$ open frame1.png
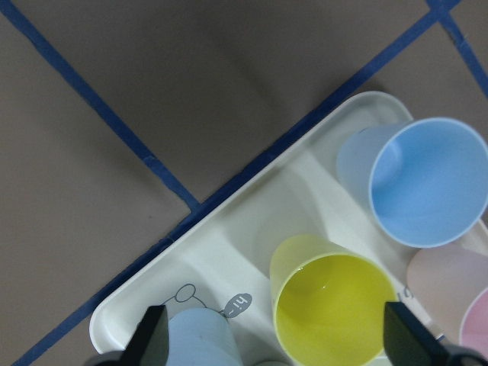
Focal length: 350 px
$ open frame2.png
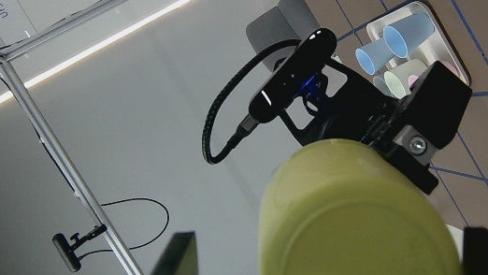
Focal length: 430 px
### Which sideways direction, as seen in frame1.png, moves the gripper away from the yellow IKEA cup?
left

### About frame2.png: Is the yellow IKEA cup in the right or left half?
right

